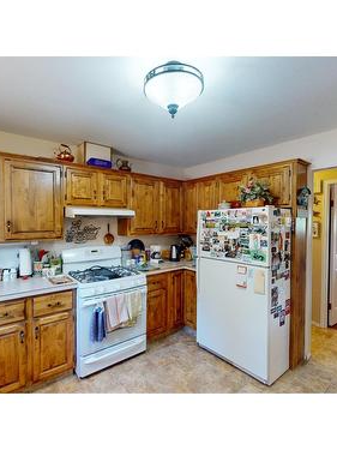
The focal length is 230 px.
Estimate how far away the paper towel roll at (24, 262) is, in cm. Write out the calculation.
Endpoints: (24, 248), (26, 277)
True size ≈ 28.6 cm
Apparent size = √((26 - 24)² + (277 - 248)²) = 29 px
Distance from the camera = focal length · true size / apparent size = 230 · 28.6 / 29 = 226.8 cm
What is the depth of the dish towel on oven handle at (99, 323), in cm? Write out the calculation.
Endpoints: (98, 304), (98, 342)
True size ≈ 34.6 cm
Apparent size = 342 - 304 = 38 px
Distance from the camera = focal length · true size / apparent size = 230 · 34.6 / 38 = 209.4 cm
